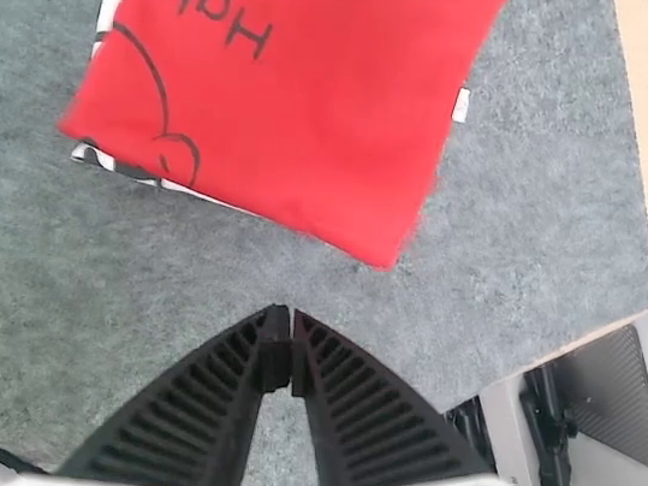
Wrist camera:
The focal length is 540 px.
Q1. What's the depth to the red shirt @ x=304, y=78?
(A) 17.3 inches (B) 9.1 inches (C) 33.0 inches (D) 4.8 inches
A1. (B)

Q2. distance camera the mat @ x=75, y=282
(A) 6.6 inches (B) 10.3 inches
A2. (B)

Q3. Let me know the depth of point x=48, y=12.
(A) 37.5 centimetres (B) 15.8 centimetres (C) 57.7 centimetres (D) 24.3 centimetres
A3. (D)

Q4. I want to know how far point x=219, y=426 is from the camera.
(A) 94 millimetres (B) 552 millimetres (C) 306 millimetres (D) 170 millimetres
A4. (A)

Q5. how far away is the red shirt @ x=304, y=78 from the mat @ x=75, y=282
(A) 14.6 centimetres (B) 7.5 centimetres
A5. (A)

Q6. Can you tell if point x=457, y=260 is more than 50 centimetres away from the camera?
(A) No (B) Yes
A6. (A)

